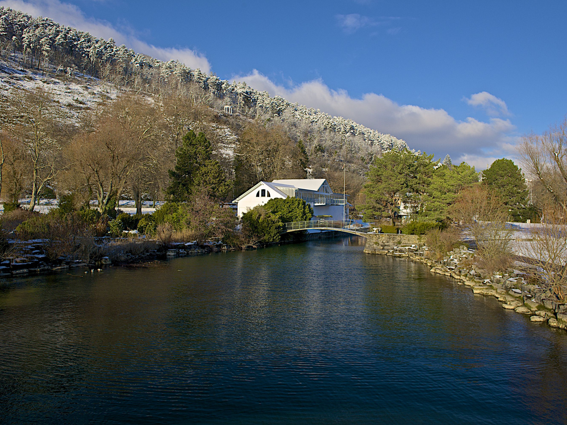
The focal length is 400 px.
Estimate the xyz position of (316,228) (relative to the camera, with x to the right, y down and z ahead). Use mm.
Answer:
(3738, 1874, 45323)

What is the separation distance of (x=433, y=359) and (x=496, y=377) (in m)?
1.71

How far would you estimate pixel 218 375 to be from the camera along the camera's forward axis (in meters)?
10.4

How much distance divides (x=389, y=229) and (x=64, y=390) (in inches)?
1389

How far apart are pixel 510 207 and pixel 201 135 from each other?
36.5 metres

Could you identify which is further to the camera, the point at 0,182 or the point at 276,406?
the point at 0,182

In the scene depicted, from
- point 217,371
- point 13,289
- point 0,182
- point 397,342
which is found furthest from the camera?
point 0,182

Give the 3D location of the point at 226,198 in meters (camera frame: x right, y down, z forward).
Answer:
(-9.06, -2.23, 63.03)

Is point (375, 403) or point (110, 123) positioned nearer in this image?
point (375, 403)

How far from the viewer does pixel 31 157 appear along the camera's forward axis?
137 ft

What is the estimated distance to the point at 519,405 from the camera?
365 inches

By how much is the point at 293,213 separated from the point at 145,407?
39.3 meters

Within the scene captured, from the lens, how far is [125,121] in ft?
143

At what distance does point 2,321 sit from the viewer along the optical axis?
45.7 ft

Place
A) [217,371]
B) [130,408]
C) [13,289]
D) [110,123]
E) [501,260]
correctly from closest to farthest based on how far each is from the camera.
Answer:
[130,408] < [217,371] < [13,289] < [501,260] < [110,123]

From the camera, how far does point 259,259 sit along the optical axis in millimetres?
32419

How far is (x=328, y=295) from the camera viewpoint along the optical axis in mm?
19821

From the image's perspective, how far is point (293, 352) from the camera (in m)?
12.1

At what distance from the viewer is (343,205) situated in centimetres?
6260

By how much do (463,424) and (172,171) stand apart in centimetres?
4056

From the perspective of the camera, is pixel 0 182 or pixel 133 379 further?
pixel 0 182

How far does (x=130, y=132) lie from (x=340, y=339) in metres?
34.3

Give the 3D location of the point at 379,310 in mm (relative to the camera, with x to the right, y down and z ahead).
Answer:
(4150, 4247, 17201)
